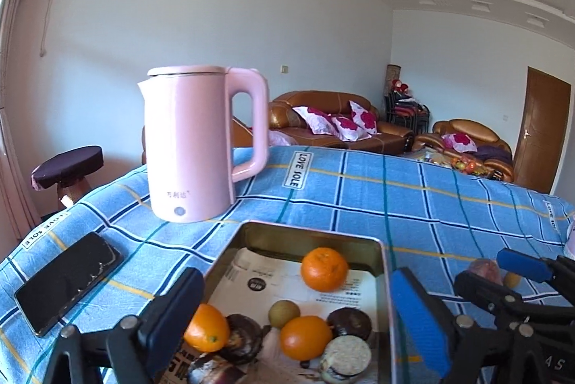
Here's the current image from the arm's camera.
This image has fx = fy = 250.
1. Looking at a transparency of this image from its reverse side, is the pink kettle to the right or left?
Right
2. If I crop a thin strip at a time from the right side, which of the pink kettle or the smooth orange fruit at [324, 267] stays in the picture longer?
The pink kettle
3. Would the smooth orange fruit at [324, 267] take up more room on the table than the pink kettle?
No
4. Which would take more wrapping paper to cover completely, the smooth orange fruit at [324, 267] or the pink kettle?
The pink kettle
